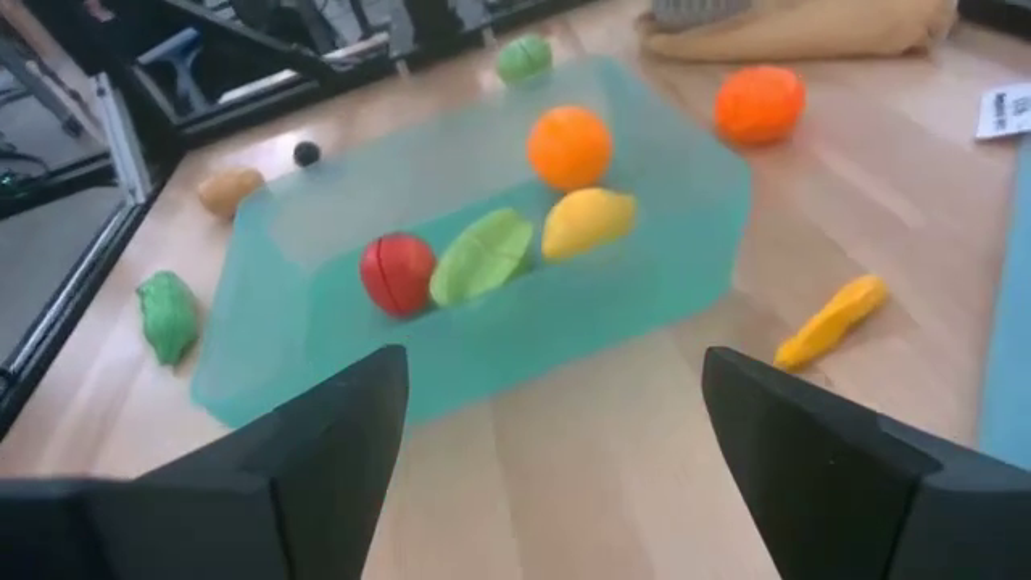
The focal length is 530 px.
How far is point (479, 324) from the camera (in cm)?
21.5
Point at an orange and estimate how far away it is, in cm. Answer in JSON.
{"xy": [571, 139], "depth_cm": 32.1}
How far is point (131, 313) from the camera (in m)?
0.410
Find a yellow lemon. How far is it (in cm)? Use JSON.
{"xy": [588, 219], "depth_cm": 27.4}
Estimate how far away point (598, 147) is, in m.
0.323
